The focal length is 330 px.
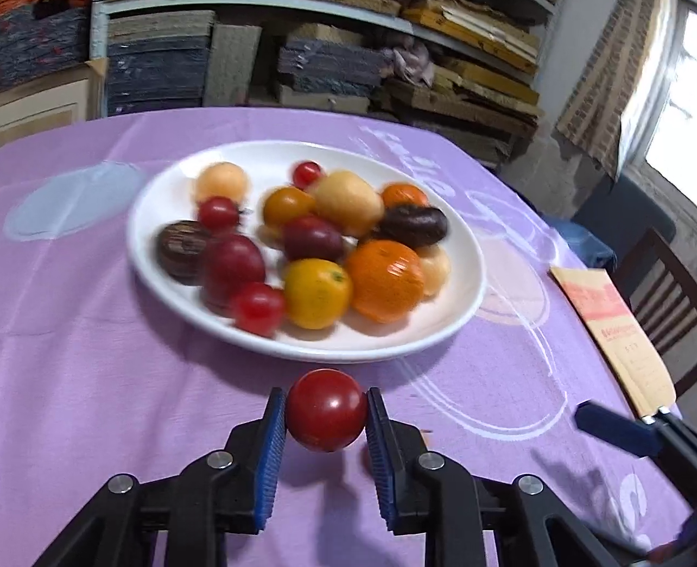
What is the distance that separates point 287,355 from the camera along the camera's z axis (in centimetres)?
14.0

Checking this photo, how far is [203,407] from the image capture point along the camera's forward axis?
14.4cm

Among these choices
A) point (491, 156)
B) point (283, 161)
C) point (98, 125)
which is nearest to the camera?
point (283, 161)

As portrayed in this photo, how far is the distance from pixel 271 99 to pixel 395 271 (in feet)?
4.183

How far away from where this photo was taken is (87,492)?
0.092m

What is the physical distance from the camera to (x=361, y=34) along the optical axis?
3.786ft

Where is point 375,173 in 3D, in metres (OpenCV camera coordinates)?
(0.029, -0.112, 0.326)

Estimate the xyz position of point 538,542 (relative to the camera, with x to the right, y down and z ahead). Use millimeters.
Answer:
(40, 51, 44)

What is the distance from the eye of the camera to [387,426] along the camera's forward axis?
0.313 ft

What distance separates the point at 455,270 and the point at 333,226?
10.5 cm

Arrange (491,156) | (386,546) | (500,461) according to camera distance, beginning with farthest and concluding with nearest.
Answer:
(491,156), (500,461), (386,546)

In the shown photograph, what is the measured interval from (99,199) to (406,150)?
1.480 feet

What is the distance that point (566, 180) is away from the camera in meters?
1.321

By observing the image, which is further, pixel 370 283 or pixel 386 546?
pixel 370 283

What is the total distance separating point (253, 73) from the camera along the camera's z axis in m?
1.125

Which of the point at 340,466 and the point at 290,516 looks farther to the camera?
the point at 340,466

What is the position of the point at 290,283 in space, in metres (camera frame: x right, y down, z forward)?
(-0.029, 0.000, 0.166)

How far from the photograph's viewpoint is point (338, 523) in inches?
4.72

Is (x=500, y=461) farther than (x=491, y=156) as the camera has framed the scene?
No

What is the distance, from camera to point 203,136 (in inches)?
15.68

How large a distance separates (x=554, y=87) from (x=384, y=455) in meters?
1.873

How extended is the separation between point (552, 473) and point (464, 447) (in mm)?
72

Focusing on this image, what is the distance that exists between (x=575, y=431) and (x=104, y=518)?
27.0 cm
